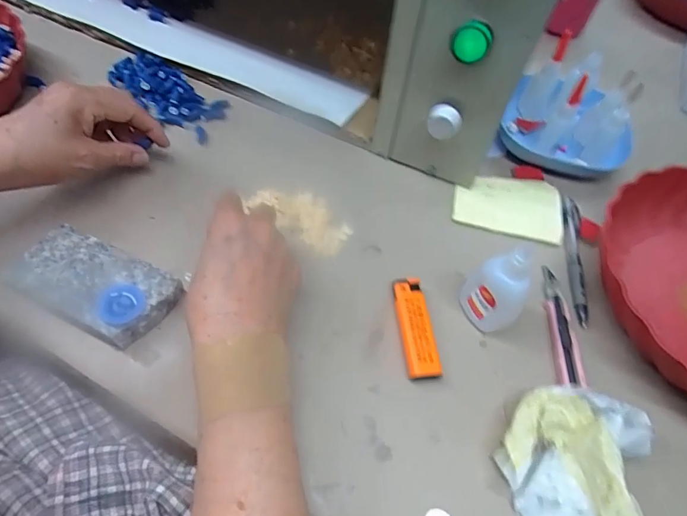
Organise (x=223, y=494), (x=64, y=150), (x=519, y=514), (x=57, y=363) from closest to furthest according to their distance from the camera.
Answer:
(x=223, y=494) → (x=519, y=514) → (x=64, y=150) → (x=57, y=363)

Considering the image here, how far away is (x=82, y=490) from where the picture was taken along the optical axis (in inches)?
11.54

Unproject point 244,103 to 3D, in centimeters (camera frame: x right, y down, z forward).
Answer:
(-10.9, -17.1, 48.4)

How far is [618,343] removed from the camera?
1.158 feet

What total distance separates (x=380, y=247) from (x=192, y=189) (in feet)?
0.59

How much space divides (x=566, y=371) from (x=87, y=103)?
41.8 cm

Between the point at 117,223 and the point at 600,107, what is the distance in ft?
1.58

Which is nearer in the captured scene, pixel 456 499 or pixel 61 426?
pixel 456 499

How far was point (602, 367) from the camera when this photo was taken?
338 mm

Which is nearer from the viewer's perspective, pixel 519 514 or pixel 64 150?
pixel 519 514

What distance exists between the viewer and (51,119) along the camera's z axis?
1.075 ft

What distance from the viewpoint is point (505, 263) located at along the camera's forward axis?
30.8 cm

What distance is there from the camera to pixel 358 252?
38.3cm

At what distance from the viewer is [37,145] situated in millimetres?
320

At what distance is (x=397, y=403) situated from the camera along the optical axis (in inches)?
12.19

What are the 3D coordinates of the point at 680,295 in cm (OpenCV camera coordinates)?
(29.3, 3.2, 37.9)

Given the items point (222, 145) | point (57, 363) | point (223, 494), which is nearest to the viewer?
point (223, 494)

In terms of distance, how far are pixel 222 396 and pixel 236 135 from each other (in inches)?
11.96

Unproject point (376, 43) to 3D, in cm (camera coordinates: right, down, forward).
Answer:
(3.8, -24.4, 49.8)

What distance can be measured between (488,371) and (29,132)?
1.252 ft

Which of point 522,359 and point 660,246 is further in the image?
point 660,246

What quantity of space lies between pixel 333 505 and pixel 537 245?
275 millimetres

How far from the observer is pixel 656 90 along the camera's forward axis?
2.021ft
